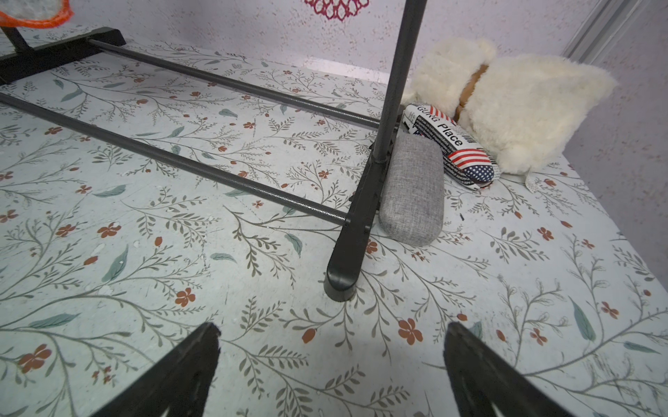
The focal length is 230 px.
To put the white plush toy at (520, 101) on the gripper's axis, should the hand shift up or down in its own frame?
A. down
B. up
B.
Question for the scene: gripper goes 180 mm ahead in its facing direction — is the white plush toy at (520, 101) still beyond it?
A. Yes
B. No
A.
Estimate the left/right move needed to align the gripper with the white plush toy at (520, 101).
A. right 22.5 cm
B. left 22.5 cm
A.
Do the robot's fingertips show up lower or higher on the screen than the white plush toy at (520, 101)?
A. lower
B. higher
A.
